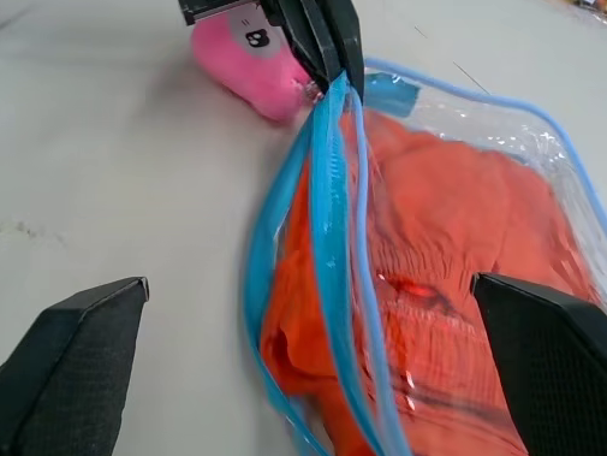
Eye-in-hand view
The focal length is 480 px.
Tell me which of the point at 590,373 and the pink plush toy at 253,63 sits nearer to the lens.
the point at 590,373
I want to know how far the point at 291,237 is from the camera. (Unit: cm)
20.6 centimeters
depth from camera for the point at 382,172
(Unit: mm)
254 millimeters
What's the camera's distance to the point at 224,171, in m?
0.271 meters
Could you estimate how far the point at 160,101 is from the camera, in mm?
302 millimeters
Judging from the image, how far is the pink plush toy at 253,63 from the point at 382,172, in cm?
10.0 centimeters
